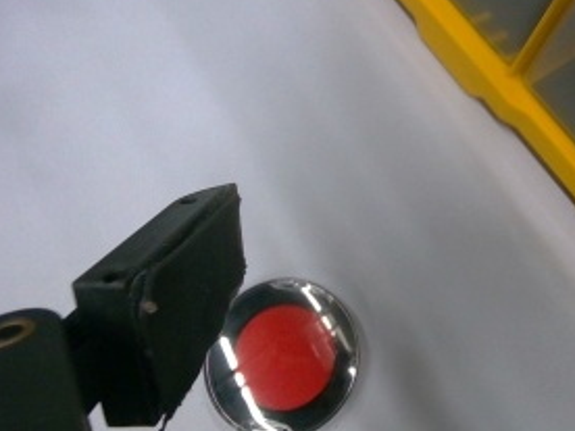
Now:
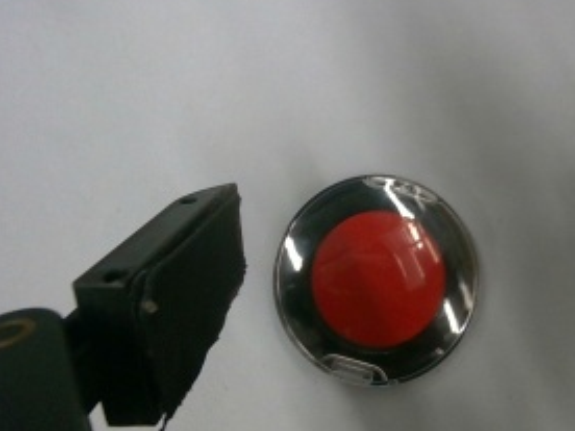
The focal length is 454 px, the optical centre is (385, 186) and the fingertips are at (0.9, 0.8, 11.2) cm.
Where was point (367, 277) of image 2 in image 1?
[276, 358]
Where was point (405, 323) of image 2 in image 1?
[305, 391]
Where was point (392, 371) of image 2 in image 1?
[297, 427]
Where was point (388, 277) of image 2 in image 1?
[291, 358]
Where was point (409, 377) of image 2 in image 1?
out of view
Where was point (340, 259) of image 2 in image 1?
[256, 345]
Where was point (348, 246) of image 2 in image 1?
[261, 334]
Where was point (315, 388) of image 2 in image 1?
out of view
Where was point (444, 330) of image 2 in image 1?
[335, 393]
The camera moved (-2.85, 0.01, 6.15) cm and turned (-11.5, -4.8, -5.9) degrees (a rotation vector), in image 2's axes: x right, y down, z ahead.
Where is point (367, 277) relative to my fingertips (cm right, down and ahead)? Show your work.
In image 1: (276, 358)
Lens distortion: small
With the camera's turn undone = (276, 358) rotated by (11.5, 4.8, 5.9) degrees = (309, 249)
Shift in x = 309 − 367 = -58 px
Pixels from centre = 309 − 385 = -76 px
Depth = (focal length × move right − pixels from centre × move ahead) ÷ shift = (454 × (-2.85) − (-76) × 6.15) ÷ (-58) = (-1293.9 − (-467.4)) ÷ (-58) = -826.5 ÷ (-58) = 14.2 cm
Right of the camera = (x − centre x) × depth ÷ focal length = (367 − 385) × 14.2 ÷ 454 = -0.6 cm
Down from the camera = (y − centre y) × depth ÷ focal length = (277 − 186) × 14.2 ÷ 454 = 2.8 cm
From the fingertips = (right, down, depth) − fingertips = (-0.6, 2.8, 14.2) − (0.9, 0.8, 11.2) = (-1.5, 2.0, 3.0) cm
Between the fingers? no
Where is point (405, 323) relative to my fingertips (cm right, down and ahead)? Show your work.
In image 1: (305, 391)
Lens distortion: small
With the camera's turn undone = (305, 391) rotated by (11.5, 4.8, 5.9) degrees = (333, 281)
Shift in x = 333 − 405 = -72 px
Pixels from centre = 333 − 385 = -52 px
Depth = (focal length × move right − pixels from centre × move ahead) ÷ shift = (454 × (-2.85) − (-52) × 6.15) ÷ (-72) = (-1293.9 − (-319.8)) ÷ (-72) = -974.1 ÷ (-72) = 13.5 cm
Right of the camera = (x − centre x) × depth ÷ focal length = (405 − 385) × 13.5 ÷ 454 = 0.6 cm
Down from the camera = (y − centre y) × depth ÷ focal length = (323 − 186) × 13.5 ÷ 454 = 4.1 cm
From the fingertips = (right, down, depth) − fingertips = (0.6, 4.1, 13.5) − (0.9, 0.8, 11.2) = (-0.3, 3.3, 2.3) cm
Between the fingers? no
